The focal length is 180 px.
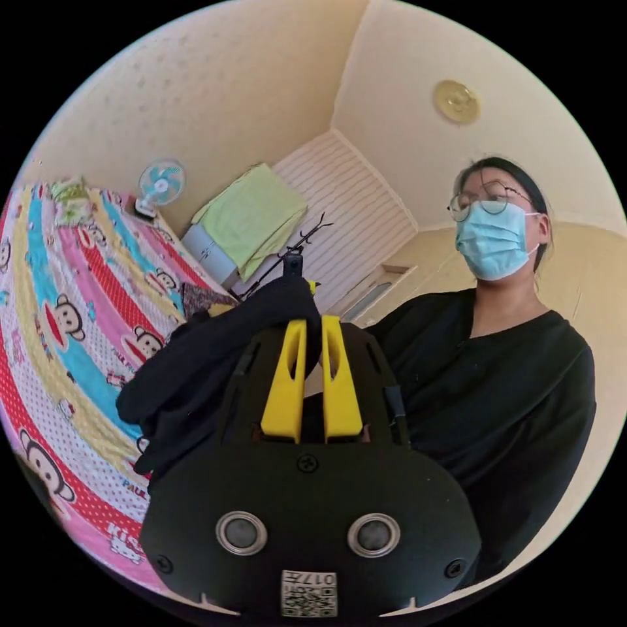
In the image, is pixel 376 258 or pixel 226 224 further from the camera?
pixel 376 258

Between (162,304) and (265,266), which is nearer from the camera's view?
(162,304)

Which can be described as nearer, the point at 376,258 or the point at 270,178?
the point at 270,178

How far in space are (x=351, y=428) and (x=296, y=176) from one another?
2.694 meters

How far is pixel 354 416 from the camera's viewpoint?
65mm

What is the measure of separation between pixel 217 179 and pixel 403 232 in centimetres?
252.8

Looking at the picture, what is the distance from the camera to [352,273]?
8.128 feet

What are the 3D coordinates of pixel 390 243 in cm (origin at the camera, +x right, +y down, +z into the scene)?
(107.8, -109.7, 240.8)

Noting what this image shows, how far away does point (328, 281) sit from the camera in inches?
96.70

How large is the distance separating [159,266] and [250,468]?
3.942ft

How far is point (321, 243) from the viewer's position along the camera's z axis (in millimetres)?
2262

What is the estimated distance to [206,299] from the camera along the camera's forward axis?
98.8cm

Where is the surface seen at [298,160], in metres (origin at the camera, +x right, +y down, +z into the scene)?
(-0.231, -2.101, 1.908)

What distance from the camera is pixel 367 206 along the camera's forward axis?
7.182 ft

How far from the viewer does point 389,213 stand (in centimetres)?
224.6

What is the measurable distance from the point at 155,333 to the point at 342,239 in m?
2.277

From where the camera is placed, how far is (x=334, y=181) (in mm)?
2034

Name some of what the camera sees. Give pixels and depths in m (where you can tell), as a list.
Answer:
- dark coat stand (305,237): 2.132 m
- white slatted panel (353,209): 2.177 m
- round brass-coloured fitting (456,101)
- small teal fan (159,183)
- walls (248,85)
- green cloth (251,215): 1.805 m
